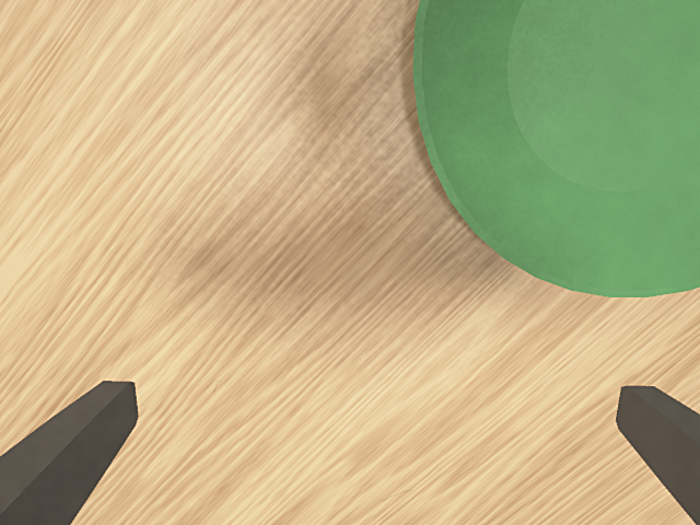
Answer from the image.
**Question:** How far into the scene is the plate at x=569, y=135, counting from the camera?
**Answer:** 19.6 centimeters

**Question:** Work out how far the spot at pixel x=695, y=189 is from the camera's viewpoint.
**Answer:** 20.1 centimeters

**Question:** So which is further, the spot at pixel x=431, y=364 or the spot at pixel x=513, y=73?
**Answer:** The spot at pixel x=431, y=364

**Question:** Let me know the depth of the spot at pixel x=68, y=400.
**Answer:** 23.2 centimeters

